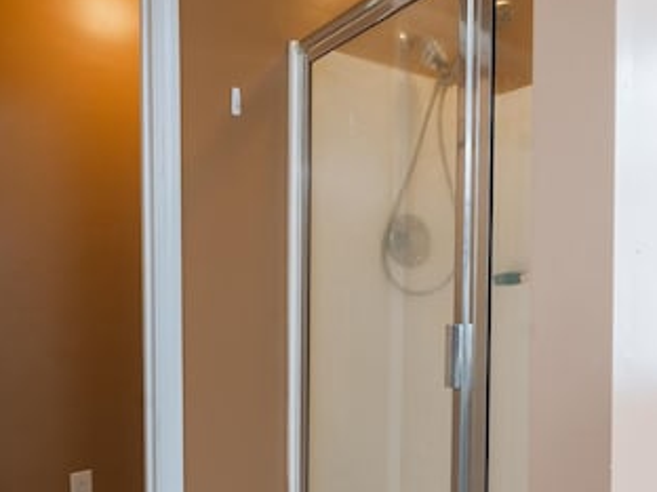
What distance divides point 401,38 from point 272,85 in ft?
1.63

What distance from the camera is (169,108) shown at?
174cm

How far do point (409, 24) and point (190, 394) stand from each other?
1.13 metres

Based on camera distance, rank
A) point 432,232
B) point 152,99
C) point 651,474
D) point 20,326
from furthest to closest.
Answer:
point 20,326 → point 152,99 → point 432,232 → point 651,474

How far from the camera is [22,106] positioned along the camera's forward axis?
2.55m

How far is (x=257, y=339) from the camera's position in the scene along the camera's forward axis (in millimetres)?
1859

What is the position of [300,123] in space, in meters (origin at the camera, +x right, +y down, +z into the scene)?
(-0.07, -0.36, 1.93)

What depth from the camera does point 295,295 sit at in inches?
75.1

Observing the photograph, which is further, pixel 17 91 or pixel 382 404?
pixel 17 91

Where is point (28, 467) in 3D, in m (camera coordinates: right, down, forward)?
(-1.12, 0.86, 2.47)

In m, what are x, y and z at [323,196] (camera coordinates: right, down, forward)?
(0.00, -0.14, 1.84)

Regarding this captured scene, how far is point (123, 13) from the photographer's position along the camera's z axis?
2.74 meters

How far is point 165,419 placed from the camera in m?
1.70

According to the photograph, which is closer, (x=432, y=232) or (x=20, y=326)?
(x=432, y=232)

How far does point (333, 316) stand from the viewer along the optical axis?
1789 mm

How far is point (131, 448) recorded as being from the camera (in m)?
2.66

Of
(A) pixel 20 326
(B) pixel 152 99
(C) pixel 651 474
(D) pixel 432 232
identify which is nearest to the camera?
(C) pixel 651 474

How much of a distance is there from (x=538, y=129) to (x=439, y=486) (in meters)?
0.99

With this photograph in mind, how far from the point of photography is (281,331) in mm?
1899

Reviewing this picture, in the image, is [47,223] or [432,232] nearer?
[432,232]

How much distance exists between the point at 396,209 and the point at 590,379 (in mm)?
1065

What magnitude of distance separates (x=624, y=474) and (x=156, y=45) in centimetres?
158

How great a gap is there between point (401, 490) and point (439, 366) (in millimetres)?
366
